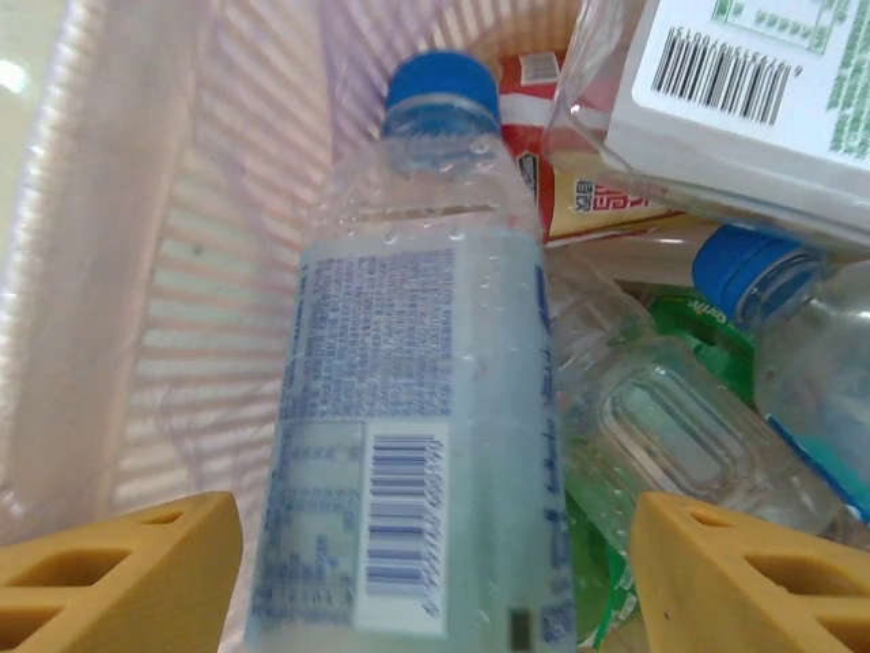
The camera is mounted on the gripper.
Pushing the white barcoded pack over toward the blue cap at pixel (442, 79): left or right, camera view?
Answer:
Left.
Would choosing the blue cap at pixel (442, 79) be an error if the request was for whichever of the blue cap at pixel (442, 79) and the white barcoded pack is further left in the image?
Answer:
No.
